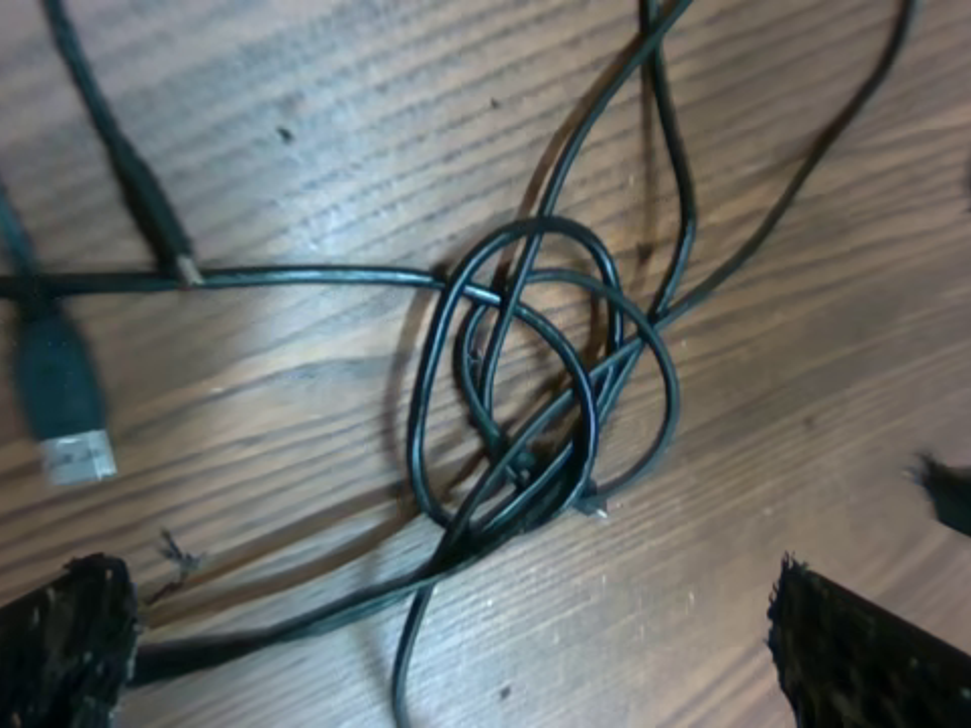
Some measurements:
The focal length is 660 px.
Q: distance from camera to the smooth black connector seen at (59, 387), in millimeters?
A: About 149 millimetres from the camera.
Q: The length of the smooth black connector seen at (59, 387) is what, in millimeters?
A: Roughly 41 millimetres.
